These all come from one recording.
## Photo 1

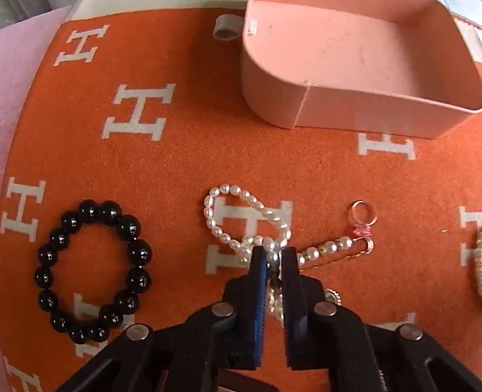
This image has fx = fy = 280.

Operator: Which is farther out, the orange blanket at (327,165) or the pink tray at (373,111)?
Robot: The orange blanket
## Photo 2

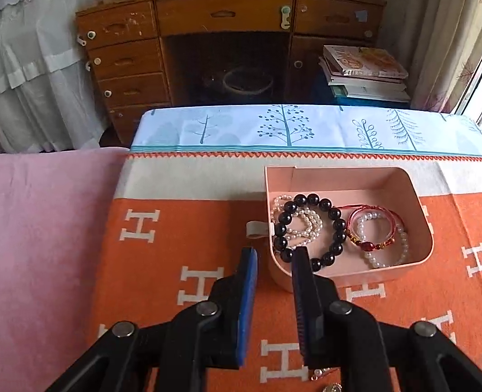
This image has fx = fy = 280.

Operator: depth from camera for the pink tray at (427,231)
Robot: 9.8 inches
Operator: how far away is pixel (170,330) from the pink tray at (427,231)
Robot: 11.1 inches
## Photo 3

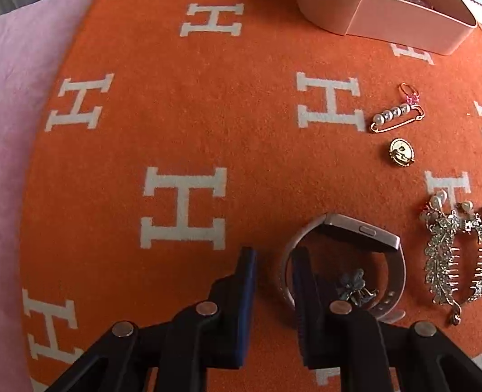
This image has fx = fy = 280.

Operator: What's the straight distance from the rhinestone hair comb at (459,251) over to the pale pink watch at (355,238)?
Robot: 3.5 inches
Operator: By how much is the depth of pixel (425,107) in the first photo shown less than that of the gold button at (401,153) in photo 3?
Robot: 1.1 inches
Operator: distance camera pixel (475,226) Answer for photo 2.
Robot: 11.3 inches
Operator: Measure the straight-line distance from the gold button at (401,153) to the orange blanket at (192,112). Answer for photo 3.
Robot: 5.2 inches
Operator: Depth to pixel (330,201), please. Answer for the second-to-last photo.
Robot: 12.4 inches
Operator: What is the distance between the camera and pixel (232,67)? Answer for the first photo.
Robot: 7.0 inches
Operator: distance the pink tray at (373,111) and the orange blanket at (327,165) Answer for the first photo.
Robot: 1.7 inches
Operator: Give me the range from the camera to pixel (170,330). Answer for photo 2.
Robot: 2.8 inches
